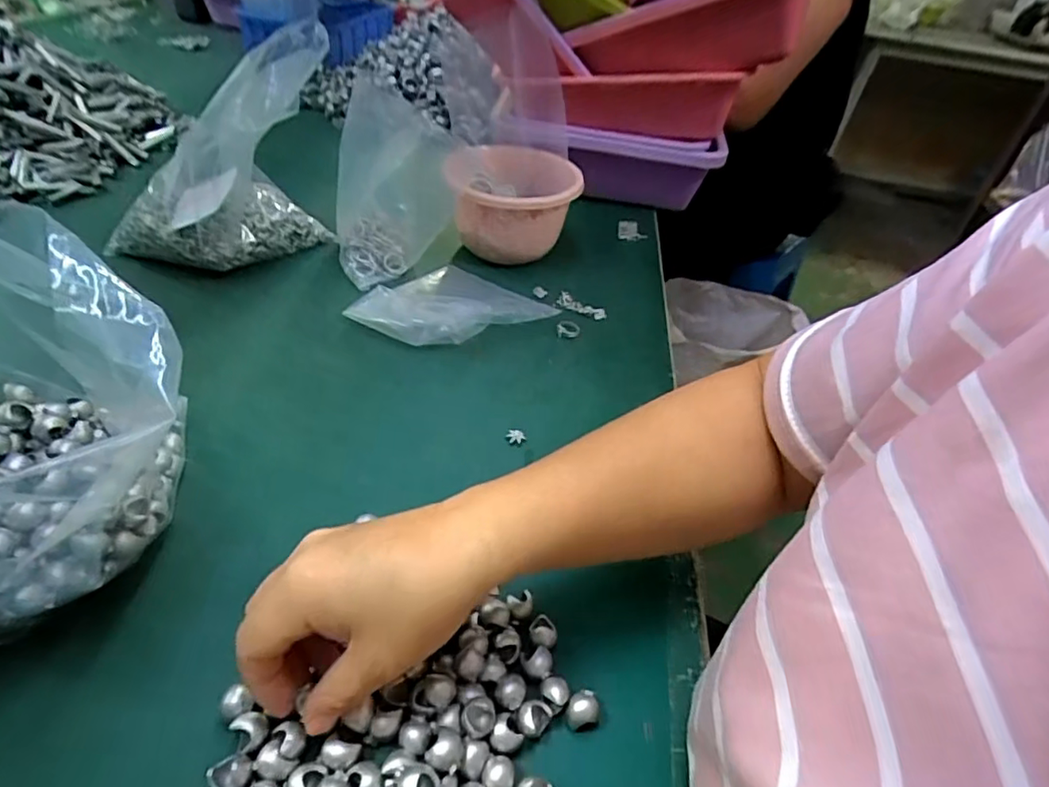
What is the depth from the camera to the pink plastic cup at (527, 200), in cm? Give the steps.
Edges: (446, 179), (584, 179)
Actual size parallel to the image plane ≈ 14.6 cm
Apparent size = 584 - 446 = 138 px
Focal length ≈ 580 px
Distance = focal length × actual size / apparent size = 580 × 14.6 / 138 = 61.4 cm
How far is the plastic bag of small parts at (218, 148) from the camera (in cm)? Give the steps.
Edges: (282, 28), (281, 257)
Actual size parallel to the image plane ≈ 21.4 cm
Apparent size = √((282 - 281)² + (257 - 28)²) = 229 px
Distance = focal length × actual size / apparent size = 580 × 21.4 / 229 = 54.2 cm
